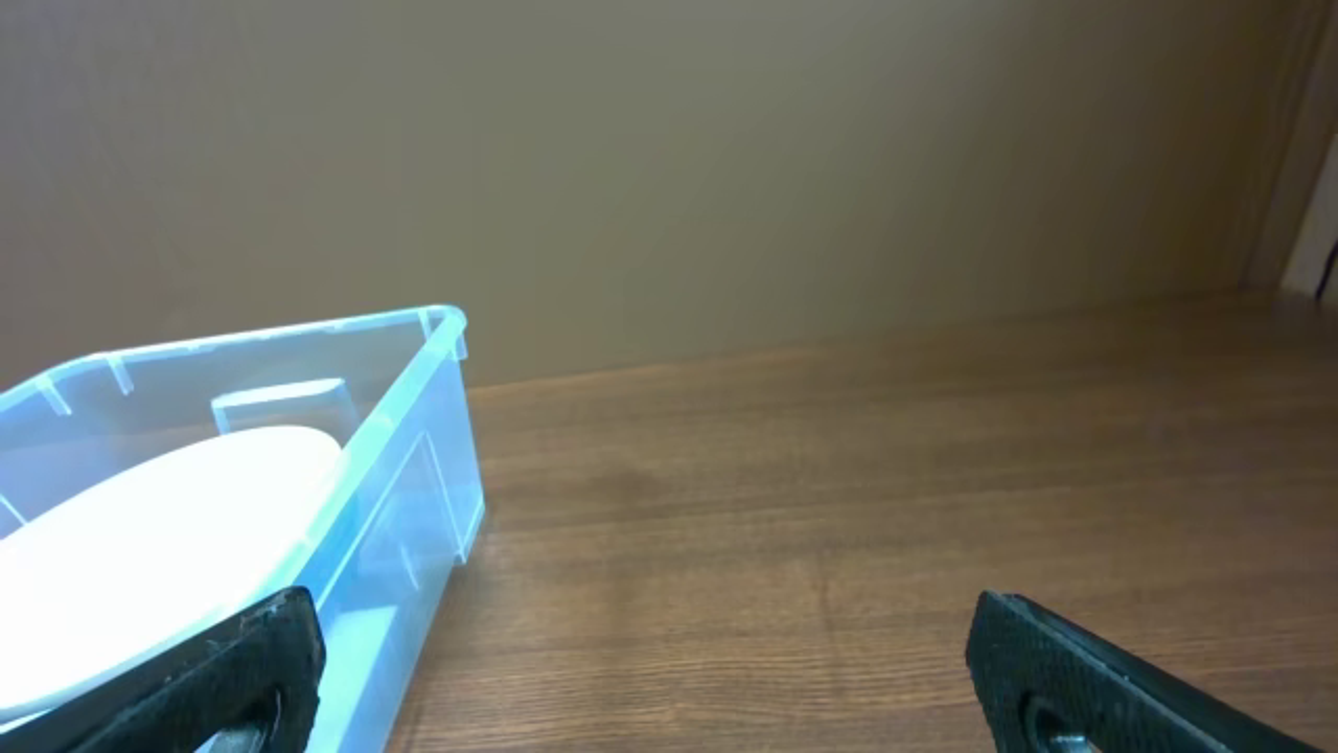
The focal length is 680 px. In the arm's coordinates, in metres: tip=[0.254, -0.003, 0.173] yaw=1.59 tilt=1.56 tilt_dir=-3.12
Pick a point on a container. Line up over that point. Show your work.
Container: at (356, 377)
Going straight down, the gripper lands: below the image
Error right in the image ≈ -0.213 m
Error up in the image ≈ 0.322 m
Image right, in the arm's axes = (cos(yaw), sin(yaw)) = (cos(1.59), sin(1.59)) = (-0.019, 1.000)
Image up, in the arm's axes = (-sin(yaw), cos(yaw)) = (-1.000, -0.019)
Move = error right * image right + error up * image up = -0.213 * (-0.019, 1.000) + 0.322 * (-1.000, -0.019) = (-0.318, -0.219) m
New position = tip + move = (0.254, -0.003) + (-0.318, -0.219) = (-0.064, -0.222) m
Length of the move = sqrt((-0.318)^2 + (-0.219)^2) = 0.386 m
Lined up to begin with (within 0.02 m)? 0.386 >= 0.02, so no
